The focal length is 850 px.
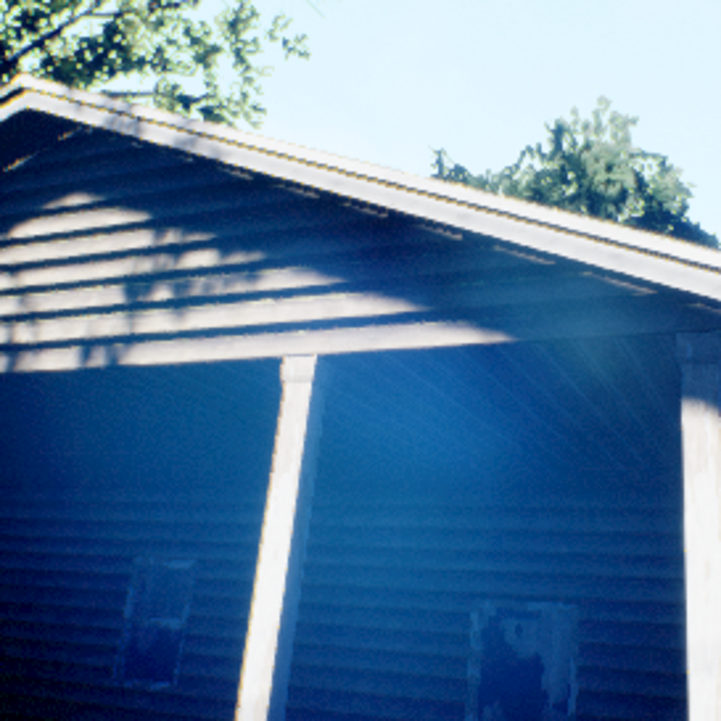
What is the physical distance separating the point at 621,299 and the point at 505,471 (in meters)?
4.34

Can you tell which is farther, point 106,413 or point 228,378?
point 106,413

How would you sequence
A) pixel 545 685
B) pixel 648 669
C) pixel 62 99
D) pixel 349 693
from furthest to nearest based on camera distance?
pixel 545 685 > pixel 349 693 > pixel 648 669 > pixel 62 99

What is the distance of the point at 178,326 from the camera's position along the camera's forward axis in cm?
618

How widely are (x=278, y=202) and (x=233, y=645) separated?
679 centimetres

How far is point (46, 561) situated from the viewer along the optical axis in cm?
1283

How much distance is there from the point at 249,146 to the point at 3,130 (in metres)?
2.64

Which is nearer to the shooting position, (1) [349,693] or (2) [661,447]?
(2) [661,447]

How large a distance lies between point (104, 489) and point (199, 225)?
290 inches

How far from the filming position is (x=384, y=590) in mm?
10222

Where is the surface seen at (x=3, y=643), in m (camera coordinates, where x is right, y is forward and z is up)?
(-4.84, 12.72, -3.89)

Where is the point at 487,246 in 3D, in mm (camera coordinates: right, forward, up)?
(812, 5192, 715)

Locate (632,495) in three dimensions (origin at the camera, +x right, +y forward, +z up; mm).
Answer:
(3053, 9143, -1488)

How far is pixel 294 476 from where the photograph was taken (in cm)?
534

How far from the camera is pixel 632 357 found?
4.90 m

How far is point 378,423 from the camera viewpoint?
7.22 m

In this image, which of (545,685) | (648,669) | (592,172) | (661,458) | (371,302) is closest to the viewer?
(371,302)

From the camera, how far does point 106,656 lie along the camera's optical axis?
11825 mm

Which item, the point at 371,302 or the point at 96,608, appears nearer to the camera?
the point at 371,302

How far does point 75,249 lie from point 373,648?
227 inches

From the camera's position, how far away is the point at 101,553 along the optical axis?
12409 mm

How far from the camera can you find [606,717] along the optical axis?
8.62 m

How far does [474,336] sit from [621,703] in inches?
216
